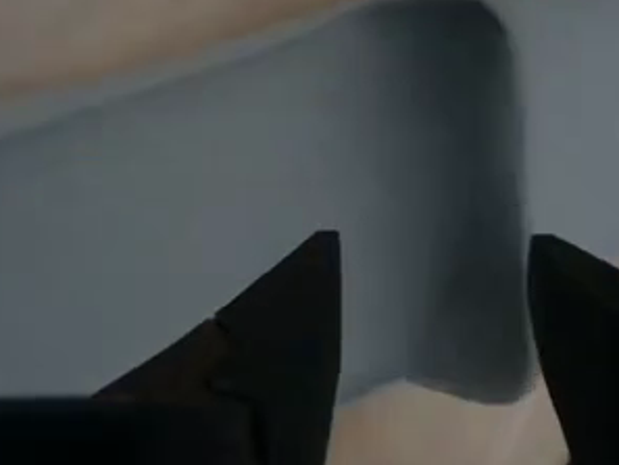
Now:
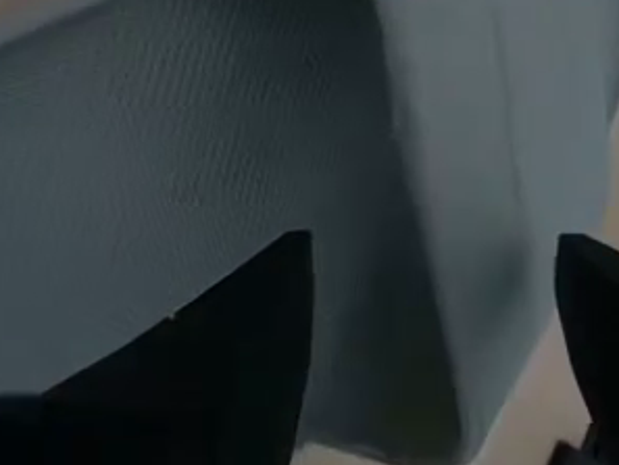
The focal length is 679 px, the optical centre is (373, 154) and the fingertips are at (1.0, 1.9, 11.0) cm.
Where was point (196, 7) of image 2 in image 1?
[370, 47]
